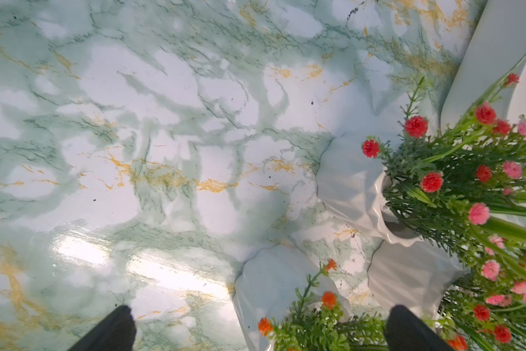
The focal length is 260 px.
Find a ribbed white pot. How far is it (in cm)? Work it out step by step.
Pixel: (351, 176)
Endpoints: (331, 142), (378, 236)
Apparent size = sqrt((378 - 331)^2 + (236 - 142)^2) = 105 px
True size: about 9.4 cm
Distance from the camera = focal length * true size / apparent size = 260 * 9.4 / 105 = 23.3 cm
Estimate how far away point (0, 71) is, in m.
0.18
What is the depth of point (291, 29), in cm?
24.5
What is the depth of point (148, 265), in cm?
23.1
